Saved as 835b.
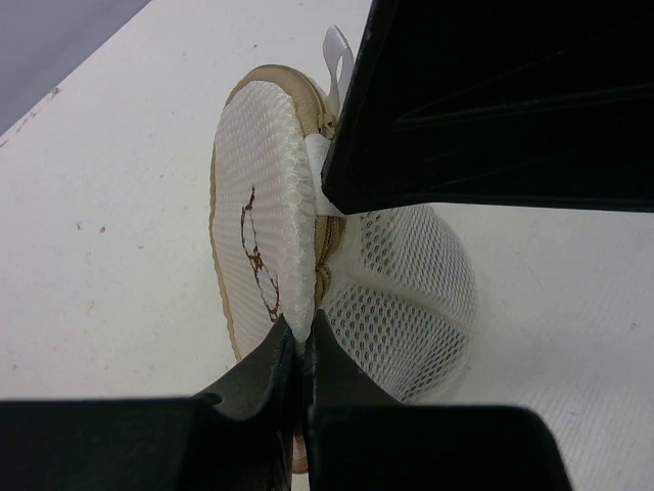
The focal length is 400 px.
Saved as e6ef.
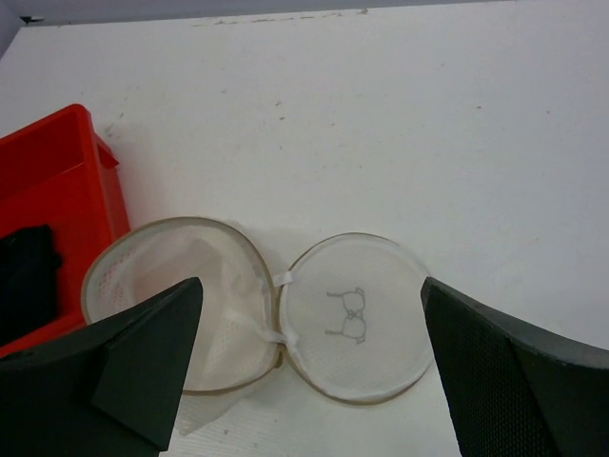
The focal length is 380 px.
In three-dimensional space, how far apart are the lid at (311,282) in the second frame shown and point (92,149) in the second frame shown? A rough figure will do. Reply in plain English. Just about 300 millimeters.
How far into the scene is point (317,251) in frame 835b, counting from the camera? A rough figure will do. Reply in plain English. 119 millimeters from the camera.
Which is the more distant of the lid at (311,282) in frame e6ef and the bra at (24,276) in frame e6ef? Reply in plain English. The bra is the farther one.
